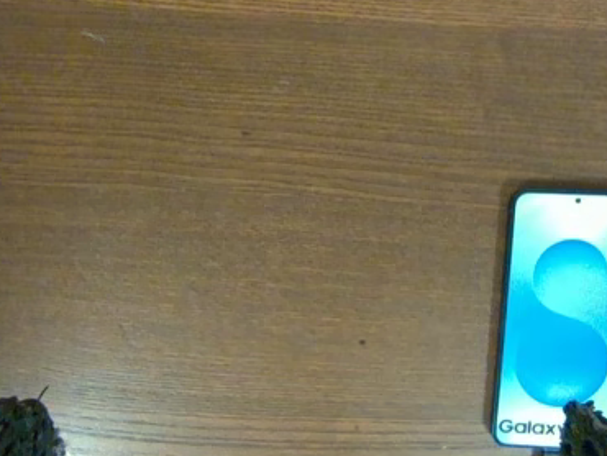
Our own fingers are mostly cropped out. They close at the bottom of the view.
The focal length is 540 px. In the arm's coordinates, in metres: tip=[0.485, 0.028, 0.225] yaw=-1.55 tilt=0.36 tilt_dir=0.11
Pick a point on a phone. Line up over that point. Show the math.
Phone: pixel (570, 276)
Going straight down, the gripper lands at: (328, 264)
Gap right in the picture: about 0.144 m
Gap up in the picture: about -0.003 m
Picture right, in the arm's axes = (cos(yaw), sin(yaw)) = (cos(-1.55), sin(-1.55)) = (0.021, -1.000)
Picture up, in the arm's axes = (-sin(yaw), cos(yaw)) = (1.000, 0.021)
Move = gap right * picture right + gap up * picture up = 0.144 * (0.021, -1.000) + (-0.003) * (1.000, 0.021) = (0.000, -0.144) m
Target = tip + move = (0.485, 0.028) + (0.000, -0.144) = (0.485, -0.116) m
Length of the move = sqrt(0.000^2 + (-0.144)^2) = 0.144 m
Lined up already (within 0.02 m)? 0.144 >= 0.02, so no
